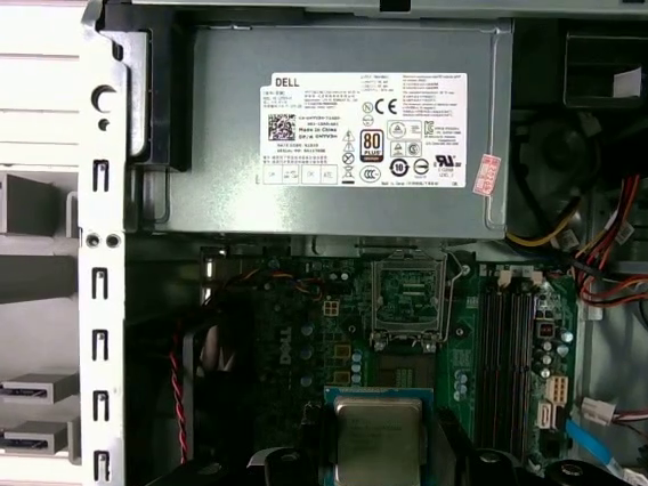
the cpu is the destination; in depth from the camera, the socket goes closer
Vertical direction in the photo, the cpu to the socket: up.
